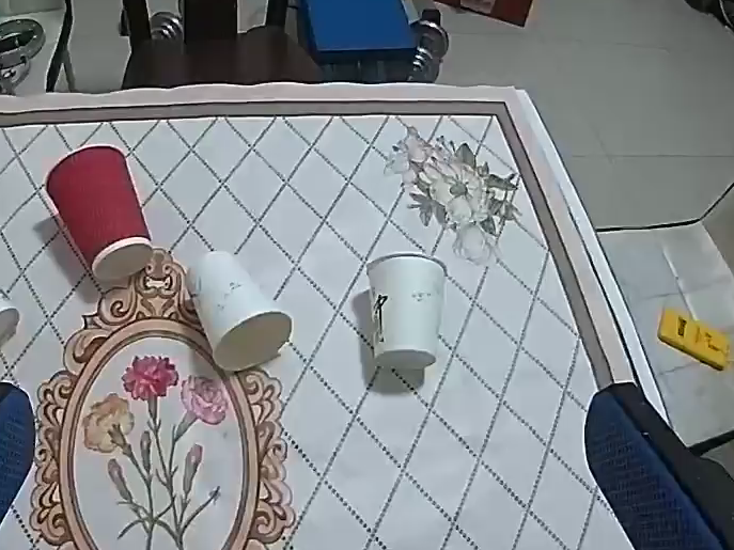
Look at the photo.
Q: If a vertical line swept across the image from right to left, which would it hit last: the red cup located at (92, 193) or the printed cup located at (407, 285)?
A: The red cup.
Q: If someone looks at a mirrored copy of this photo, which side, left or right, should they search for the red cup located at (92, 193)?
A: Right.
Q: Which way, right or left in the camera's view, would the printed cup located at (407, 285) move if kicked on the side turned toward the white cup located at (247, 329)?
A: Right.
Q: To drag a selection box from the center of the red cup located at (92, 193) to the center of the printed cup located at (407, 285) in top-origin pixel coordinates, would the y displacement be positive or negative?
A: Positive.
